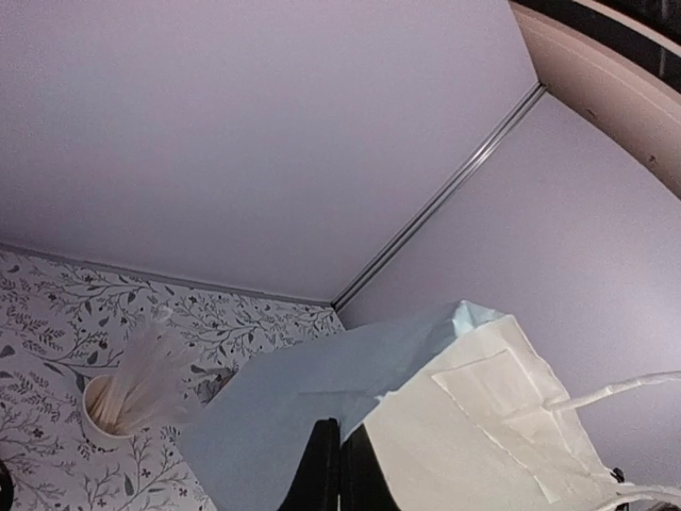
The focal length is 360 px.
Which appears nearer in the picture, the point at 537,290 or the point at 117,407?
the point at 117,407

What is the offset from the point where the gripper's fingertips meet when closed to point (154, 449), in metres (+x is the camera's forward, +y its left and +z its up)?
(0.354, 0.278, -0.252)

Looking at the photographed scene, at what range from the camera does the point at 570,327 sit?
0.731 metres

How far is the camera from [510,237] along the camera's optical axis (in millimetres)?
876

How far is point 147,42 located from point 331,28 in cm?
29.9

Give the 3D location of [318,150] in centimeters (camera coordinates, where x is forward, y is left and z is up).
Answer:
(71.7, 3.8, 20.2)

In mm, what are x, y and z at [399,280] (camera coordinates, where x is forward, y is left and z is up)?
(1073, -186, -91)

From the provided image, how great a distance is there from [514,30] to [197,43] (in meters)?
0.716

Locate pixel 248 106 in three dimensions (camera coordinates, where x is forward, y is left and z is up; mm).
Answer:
(577, 152, 245)

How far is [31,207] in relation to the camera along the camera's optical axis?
47.6 centimetres

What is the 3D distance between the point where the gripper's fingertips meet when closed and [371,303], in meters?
1.036

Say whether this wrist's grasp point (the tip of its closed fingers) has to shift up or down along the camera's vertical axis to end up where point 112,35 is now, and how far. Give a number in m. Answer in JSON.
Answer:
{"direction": "up", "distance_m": 0.352}

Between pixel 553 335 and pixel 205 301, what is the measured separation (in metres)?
0.823

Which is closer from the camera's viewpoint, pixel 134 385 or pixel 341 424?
pixel 341 424

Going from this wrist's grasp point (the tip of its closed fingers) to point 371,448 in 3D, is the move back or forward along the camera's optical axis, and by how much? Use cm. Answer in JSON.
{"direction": "back", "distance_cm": 1.7}

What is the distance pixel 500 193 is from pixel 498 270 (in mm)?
213

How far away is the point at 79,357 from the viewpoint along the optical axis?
46.3 centimetres

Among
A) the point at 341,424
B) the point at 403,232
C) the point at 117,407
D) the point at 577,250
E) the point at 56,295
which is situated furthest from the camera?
the point at 403,232

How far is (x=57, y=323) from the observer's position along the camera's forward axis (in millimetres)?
470

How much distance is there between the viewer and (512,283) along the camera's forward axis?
85.1cm

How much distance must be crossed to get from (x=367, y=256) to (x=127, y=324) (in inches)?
27.58

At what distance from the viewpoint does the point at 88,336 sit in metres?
0.501

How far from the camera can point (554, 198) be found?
0.813 m

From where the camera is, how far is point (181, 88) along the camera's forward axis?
1.627 ft

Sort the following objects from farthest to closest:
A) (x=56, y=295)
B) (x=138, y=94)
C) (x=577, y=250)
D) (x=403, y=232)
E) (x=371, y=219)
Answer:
(x=403, y=232)
(x=371, y=219)
(x=577, y=250)
(x=56, y=295)
(x=138, y=94)

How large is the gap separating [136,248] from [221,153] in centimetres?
26.6
